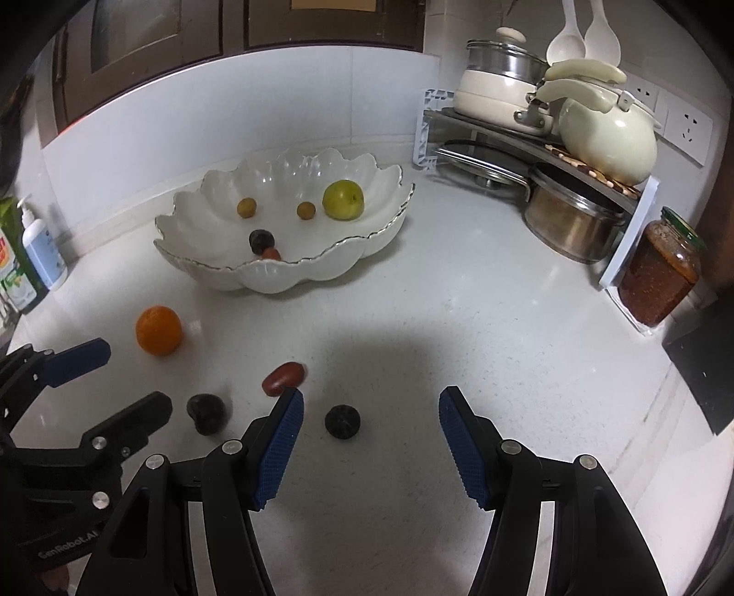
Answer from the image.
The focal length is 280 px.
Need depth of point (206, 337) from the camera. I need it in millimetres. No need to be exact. 215
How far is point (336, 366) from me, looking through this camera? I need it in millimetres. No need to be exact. 205
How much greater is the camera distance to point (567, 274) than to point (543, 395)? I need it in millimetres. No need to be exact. 109
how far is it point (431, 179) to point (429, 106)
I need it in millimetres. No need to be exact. 142
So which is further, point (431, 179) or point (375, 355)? point (431, 179)
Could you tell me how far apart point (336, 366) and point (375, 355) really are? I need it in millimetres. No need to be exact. 31
